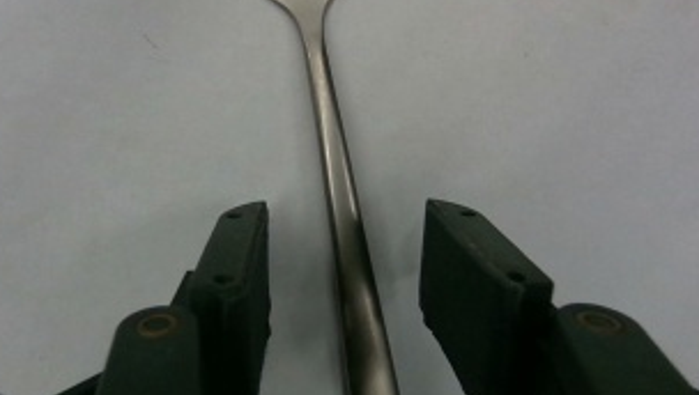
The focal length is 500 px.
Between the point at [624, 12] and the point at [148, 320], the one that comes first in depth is the point at [148, 320].
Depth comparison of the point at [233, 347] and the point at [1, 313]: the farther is the point at [1, 313].
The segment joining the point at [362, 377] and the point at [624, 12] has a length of eleven centimetres.
